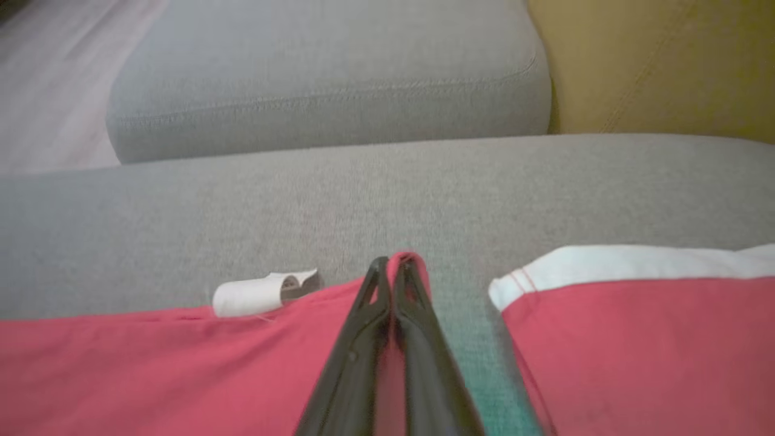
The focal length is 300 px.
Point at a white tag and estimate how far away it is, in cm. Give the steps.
Pixel: (254, 293)
Opposite edges: (212, 304), (303, 284)
Size in pixels = √((303 - 212)² + (304 - 284)²) = 93 px
Physical size ≈ 4.5 cm
Depth = focal length × physical size / size in pixels = 300 × 4.5 / 93 = 14.5 cm
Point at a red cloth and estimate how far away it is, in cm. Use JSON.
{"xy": [151, 363], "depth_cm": 13.9}
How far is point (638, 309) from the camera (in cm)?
10.5
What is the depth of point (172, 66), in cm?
32.8
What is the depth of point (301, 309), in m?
0.140
